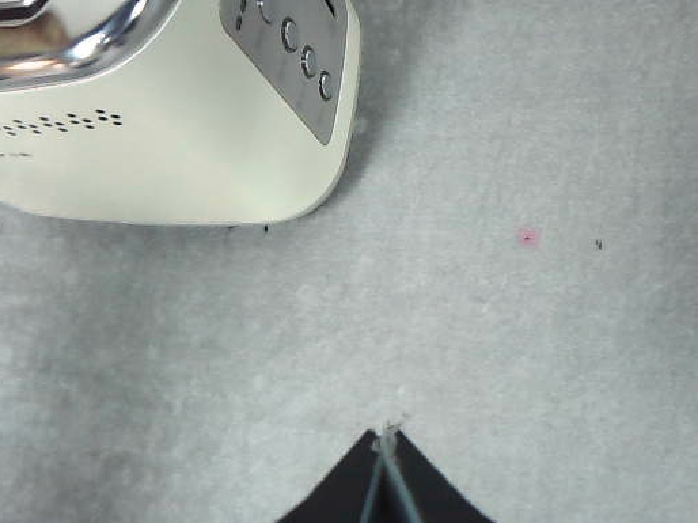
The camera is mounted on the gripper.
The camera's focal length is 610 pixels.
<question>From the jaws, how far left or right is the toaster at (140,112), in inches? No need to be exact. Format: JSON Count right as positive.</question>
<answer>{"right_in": -4}</answer>
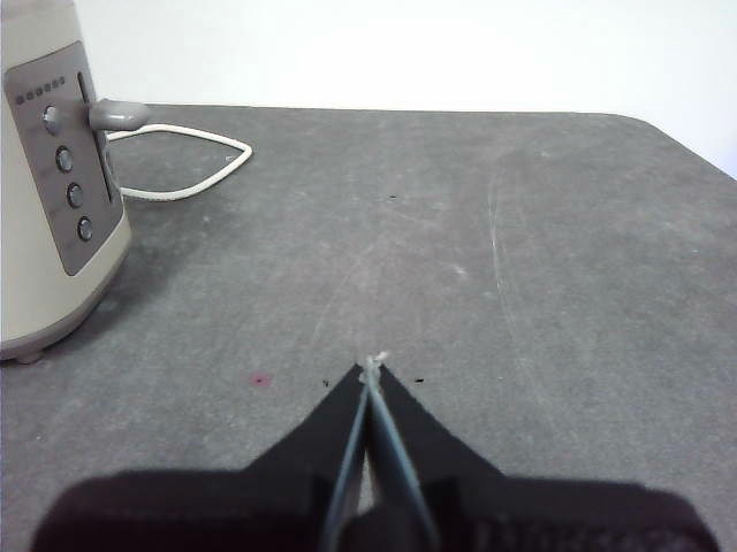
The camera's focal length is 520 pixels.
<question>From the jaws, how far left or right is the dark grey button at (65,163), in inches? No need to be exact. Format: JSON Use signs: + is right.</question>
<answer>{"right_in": -6}</answer>
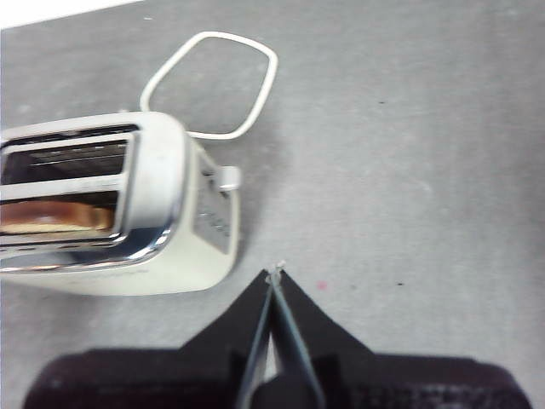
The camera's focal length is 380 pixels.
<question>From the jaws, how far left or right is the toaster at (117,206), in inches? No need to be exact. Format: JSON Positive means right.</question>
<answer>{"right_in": -6}</answer>
